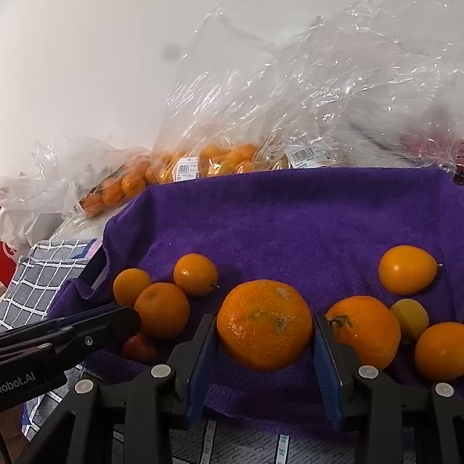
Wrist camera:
**Question:** Determine whether the big mandarin is wider than 10 centimetres. Answer yes or no.
**Answer:** No.

**Question:** From the camera, how far is the stem? Reply in plain English.
**Answer:** The stem sits about 11.8 centimetres away.

**Question:** which is nearer, the small red fruit or the purple towel
Reply in plain English.
**Answer:** It's the small red fruit.

